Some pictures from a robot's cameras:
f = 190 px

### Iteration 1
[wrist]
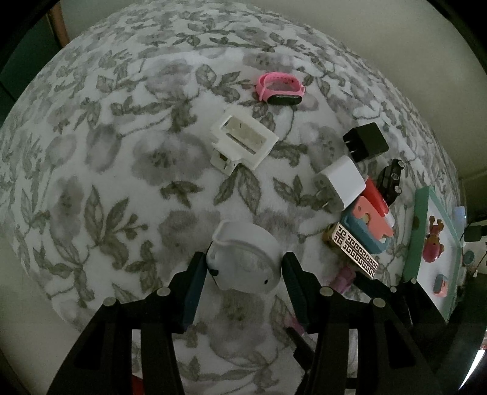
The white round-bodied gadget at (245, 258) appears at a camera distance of 11.6 cm.
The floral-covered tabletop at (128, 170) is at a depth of 15.1 cm.
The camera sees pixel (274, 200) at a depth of 16.9 cm.

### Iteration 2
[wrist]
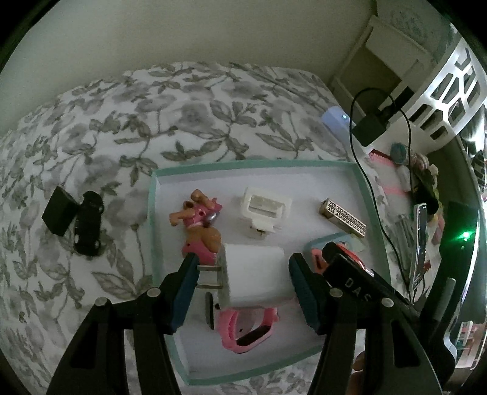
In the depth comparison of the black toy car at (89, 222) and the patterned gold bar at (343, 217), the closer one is the black toy car.
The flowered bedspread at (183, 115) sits 25.0 cm from the camera.
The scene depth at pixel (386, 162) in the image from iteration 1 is 21.1 cm.
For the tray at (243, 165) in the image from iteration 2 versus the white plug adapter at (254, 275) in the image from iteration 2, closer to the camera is the white plug adapter.
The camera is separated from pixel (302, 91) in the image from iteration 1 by 18.5 cm.
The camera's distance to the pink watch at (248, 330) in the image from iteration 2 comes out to 16.0 cm.
